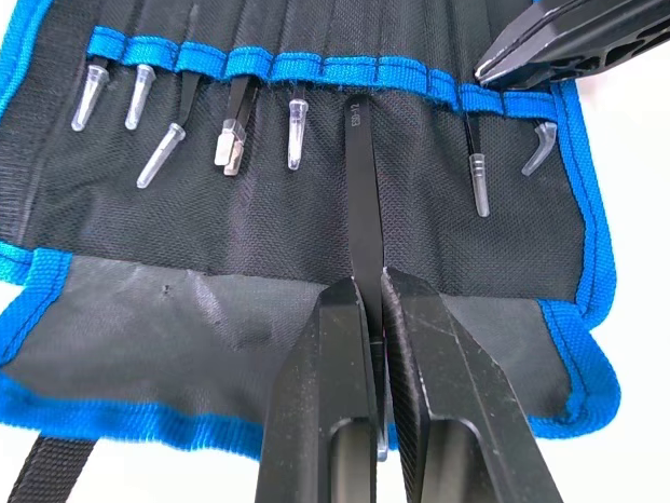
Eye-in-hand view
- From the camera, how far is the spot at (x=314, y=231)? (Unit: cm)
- ~12.0 centimetres.
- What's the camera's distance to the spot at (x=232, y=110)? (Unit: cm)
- ~13.3 centimetres.
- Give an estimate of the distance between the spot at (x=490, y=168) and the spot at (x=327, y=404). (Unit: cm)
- ~11.3 centimetres.
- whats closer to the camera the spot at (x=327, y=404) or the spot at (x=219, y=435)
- The spot at (x=327, y=404).
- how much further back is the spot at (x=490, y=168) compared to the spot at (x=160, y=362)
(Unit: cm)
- ~4.3 centimetres.
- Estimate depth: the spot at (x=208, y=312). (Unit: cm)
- ~11.0 centimetres.
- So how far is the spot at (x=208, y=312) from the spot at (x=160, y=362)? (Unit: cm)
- ~1.7 centimetres.
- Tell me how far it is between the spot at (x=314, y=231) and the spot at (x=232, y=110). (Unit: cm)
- ~4.9 centimetres.
